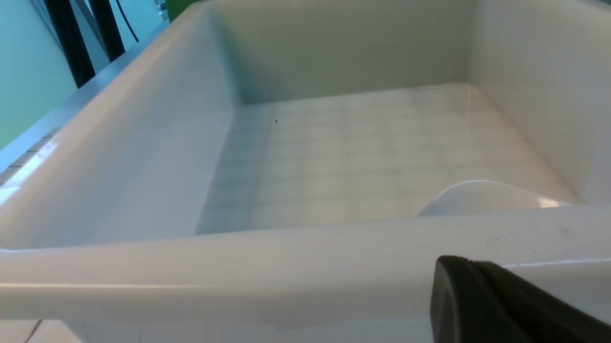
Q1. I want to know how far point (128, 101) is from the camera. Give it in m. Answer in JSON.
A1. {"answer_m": 0.305}

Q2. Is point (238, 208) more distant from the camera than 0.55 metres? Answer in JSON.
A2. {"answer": false}

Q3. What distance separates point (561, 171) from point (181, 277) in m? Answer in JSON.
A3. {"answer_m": 0.368}

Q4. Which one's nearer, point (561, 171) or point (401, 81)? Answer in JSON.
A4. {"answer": "point (561, 171)"}

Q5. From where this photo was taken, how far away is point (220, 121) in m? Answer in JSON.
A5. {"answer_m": 0.517}

